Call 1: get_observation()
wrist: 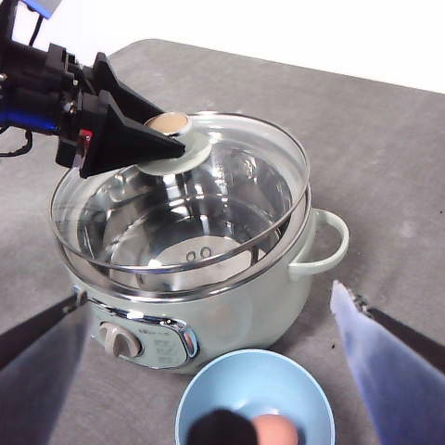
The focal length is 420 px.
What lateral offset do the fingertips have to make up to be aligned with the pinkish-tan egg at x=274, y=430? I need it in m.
0.049 m to the right
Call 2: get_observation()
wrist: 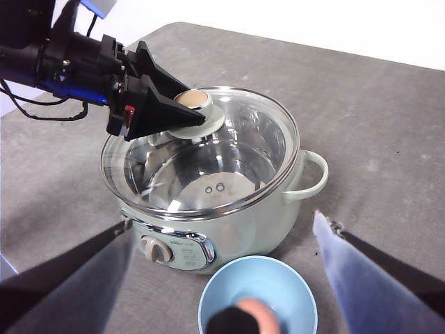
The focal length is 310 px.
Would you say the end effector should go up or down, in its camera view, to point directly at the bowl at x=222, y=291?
down
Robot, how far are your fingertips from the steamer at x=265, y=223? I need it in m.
0.216 m
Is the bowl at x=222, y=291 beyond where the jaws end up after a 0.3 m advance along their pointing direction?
no
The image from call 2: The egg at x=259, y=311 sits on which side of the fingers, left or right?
right
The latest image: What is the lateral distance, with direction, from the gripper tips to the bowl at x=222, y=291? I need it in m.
0.005 m to the left
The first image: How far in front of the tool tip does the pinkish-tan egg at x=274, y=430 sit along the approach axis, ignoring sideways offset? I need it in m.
0.144 m
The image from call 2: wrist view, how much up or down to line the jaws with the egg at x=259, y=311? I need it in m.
0.191 m down
